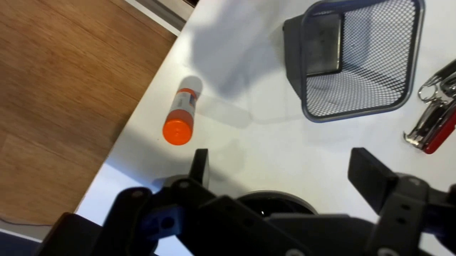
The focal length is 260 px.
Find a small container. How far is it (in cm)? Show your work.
Location: (178, 127)
Edge pixels: (168, 114), (193, 118)
Span in the image = sqrt((193 - 168)^2 + (118 - 114)^2) = 25 px
Actual span: about 2.3 cm
Distance = focal length * actual span / span in the image = 260 * 2.3 / 25 = 23.9 cm
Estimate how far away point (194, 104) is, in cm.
29.3
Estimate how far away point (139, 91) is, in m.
1.065
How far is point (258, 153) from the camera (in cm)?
37.0
